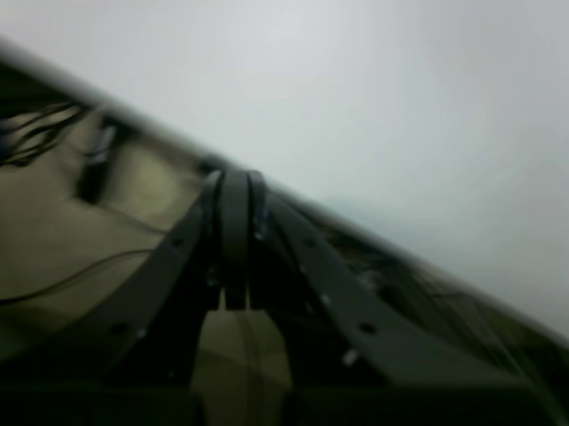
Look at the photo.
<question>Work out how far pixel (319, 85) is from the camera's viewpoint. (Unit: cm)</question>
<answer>The depth is 13.9 centimeters.</answer>
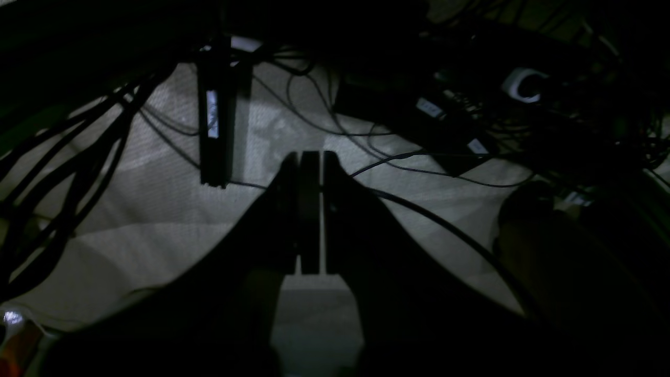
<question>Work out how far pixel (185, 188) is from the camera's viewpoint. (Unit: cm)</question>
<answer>The depth is 69.7 centimeters.</answer>
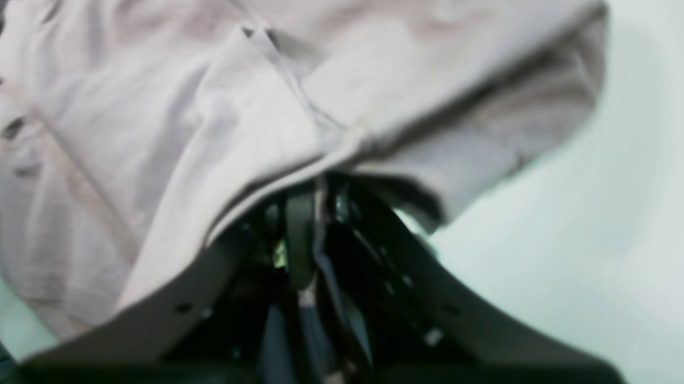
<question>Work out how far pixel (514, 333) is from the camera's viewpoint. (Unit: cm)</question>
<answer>The depth is 5.3 centimeters.</answer>
